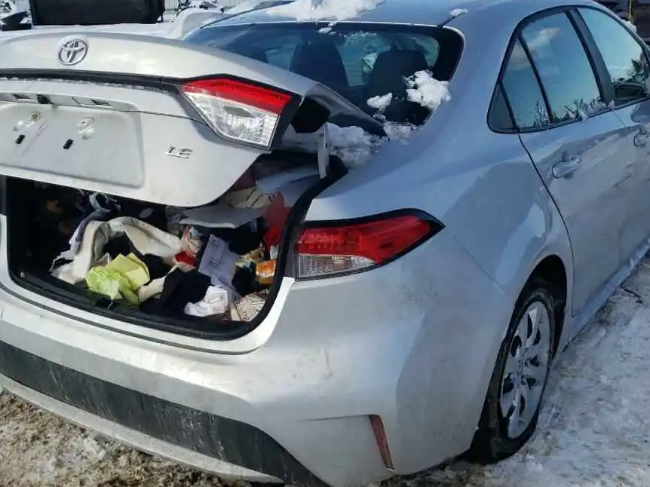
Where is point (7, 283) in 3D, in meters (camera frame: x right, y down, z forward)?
(-1.14, 0.15, 2.66)

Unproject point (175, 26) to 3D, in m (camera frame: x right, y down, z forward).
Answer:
(-0.77, -1.12, 3.88)

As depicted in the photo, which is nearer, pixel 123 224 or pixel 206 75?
pixel 206 75

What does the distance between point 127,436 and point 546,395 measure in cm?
175

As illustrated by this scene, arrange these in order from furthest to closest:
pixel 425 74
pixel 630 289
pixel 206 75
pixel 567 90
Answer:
pixel 630 289 → pixel 567 90 → pixel 425 74 → pixel 206 75

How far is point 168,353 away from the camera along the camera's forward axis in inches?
86.0

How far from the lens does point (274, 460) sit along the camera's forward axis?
2.12 metres

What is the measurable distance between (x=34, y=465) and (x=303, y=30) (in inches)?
78.3

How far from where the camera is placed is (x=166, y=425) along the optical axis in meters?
2.21

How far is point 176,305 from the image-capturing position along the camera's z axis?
8.33 feet

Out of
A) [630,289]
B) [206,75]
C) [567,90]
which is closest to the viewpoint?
[206,75]

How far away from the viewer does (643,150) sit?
3.75 meters

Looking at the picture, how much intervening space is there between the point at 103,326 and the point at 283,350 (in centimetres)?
65

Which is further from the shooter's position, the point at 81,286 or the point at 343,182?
the point at 81,286

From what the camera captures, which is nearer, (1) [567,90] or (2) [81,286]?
(2) [81,286]

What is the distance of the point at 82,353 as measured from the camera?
7.57 feet

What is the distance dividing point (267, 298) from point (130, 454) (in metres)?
1.06

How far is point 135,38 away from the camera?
2178 millimetres

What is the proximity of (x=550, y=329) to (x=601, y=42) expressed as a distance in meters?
1.65

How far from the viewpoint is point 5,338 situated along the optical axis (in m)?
2.54

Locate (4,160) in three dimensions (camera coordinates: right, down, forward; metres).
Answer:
(-0.98, -0.25, 2.28)

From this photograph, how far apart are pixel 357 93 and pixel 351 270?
95 cm

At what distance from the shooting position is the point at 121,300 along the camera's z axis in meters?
2.54
